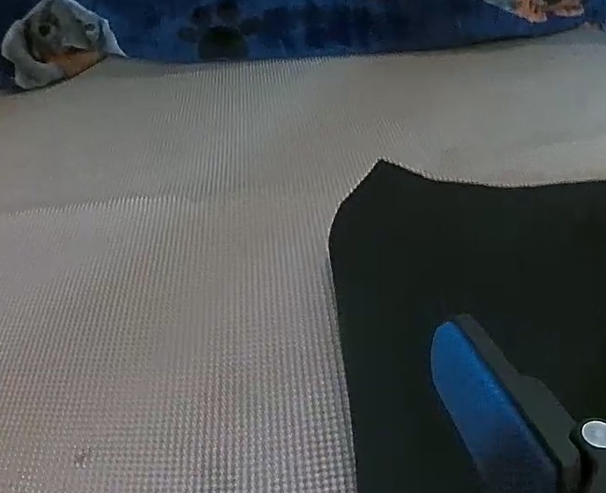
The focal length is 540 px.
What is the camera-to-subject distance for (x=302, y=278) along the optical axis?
295mm

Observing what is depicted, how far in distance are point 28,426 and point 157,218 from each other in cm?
15.7

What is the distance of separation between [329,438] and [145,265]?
149mm

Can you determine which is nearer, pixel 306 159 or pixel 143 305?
pixel 143 305

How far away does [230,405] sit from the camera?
0.238m

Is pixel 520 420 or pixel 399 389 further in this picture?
pixel 399 389

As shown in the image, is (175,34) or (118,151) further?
(175,34)

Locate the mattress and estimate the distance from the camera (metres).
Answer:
(118, 269), 0.302 metres

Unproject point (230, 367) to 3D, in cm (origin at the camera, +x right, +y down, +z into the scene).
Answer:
(-3.3, 5.8, 25.3)

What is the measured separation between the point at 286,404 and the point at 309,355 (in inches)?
1.13

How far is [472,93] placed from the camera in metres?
0.434

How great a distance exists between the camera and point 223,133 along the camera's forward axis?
40.5 cm

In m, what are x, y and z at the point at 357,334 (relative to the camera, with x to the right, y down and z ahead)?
(0.024, 0.038, 0.235)

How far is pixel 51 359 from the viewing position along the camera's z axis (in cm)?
25.3

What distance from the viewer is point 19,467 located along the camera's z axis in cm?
20.7

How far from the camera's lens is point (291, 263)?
0.303m

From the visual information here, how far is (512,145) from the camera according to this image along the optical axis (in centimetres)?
37.4
